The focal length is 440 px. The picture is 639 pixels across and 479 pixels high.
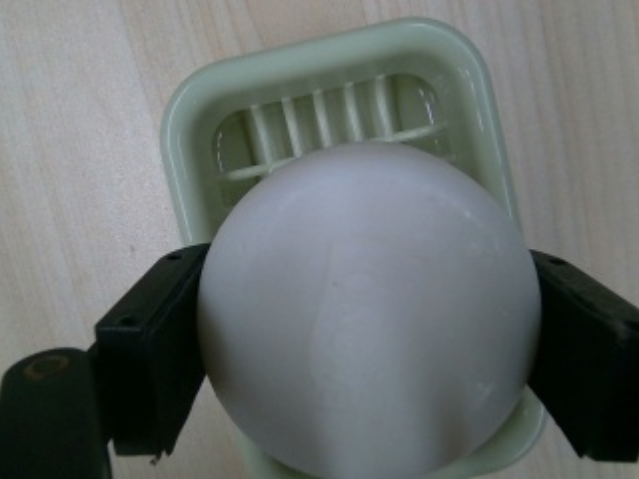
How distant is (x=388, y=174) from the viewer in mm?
71

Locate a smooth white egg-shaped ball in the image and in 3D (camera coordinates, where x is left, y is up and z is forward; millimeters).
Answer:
(370, 308), at (-8, -11, 70)

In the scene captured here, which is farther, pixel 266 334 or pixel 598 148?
pixel 598 148

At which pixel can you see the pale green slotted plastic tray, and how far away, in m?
[192, 110], 0.105 m

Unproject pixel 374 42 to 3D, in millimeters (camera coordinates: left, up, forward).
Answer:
(-13, 48, 105)

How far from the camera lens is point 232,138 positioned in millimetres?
120

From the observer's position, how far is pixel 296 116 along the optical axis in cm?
11.7

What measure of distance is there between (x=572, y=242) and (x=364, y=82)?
0.09m

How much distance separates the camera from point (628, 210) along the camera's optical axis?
0.15m

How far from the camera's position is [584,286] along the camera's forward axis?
7.7cm

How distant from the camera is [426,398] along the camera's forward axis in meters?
0.07

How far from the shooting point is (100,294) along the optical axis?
0.468 ft

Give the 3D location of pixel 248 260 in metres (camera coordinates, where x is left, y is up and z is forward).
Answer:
(0.012, -0.003, 0.072)

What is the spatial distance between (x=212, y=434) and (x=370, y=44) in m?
0.13

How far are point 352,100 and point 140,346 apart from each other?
83 mm

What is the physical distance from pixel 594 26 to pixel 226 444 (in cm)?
18.5

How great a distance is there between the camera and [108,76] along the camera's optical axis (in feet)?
0.45

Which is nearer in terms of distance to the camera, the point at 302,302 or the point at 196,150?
the point at 302,302

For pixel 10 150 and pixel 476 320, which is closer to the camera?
pixel 476 320
